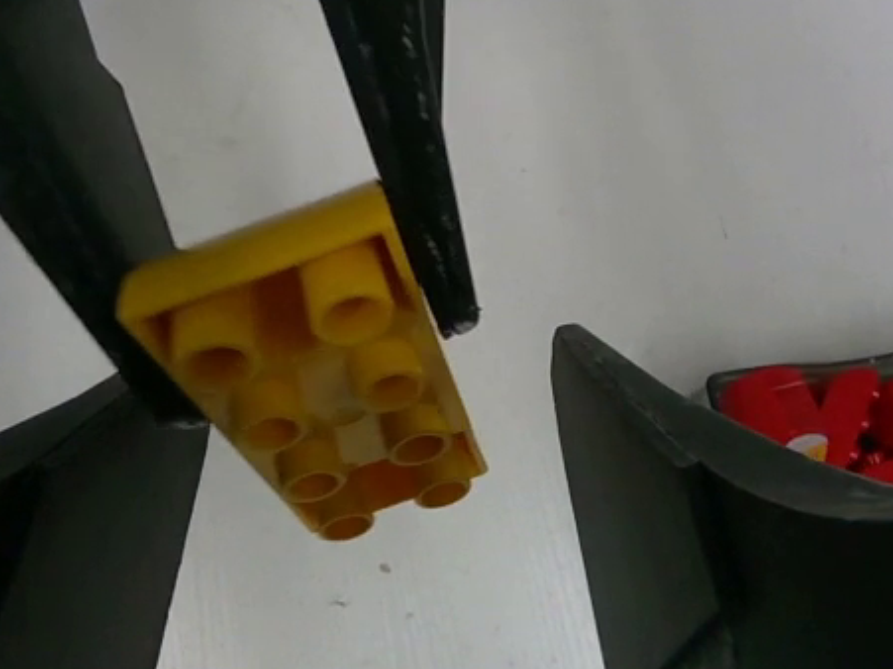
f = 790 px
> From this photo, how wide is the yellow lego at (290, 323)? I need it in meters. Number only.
0.030
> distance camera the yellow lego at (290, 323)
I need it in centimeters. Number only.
9.4
